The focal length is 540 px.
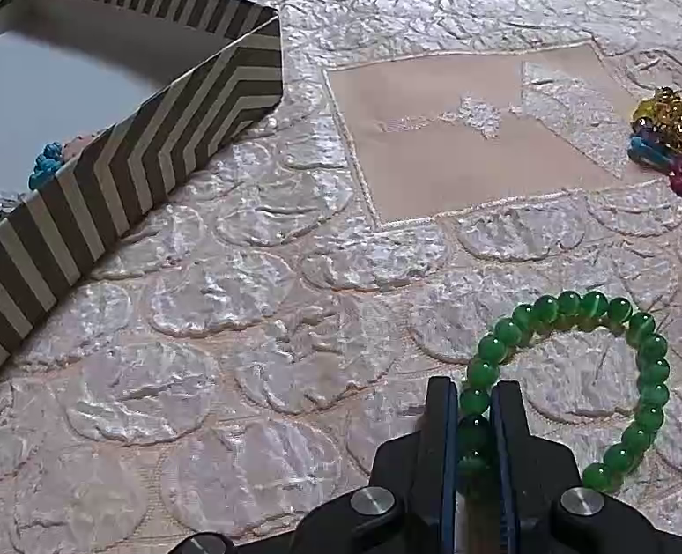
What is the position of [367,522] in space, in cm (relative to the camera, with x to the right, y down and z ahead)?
(0.3, 3.6, 7.5)

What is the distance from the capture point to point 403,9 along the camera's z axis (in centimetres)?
25.7

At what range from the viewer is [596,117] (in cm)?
19.9

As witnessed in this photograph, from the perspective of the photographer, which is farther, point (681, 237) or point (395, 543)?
point (681, 237)

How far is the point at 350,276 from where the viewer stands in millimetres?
153

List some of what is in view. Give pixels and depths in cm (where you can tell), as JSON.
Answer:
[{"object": "striped open box", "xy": [33, 242], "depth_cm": 13.1}, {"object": "green bead bracelet", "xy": [654, 365]}]

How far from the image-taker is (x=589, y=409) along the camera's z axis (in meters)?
0.123

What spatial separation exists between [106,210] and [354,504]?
0.116 meters

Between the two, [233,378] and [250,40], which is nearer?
[233,378]

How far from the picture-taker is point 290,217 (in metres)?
0.167

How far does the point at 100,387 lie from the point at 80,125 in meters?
0.122

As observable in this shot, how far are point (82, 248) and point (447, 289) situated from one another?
0.108m

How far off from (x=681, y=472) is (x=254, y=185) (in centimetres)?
15.3

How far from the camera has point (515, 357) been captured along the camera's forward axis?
0.439ft

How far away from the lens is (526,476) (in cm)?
8.3

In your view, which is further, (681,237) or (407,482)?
(681,237)

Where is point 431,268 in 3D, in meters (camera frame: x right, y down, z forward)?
(0.026, -0.003, 0.153)

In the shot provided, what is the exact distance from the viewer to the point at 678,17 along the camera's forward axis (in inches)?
10.95
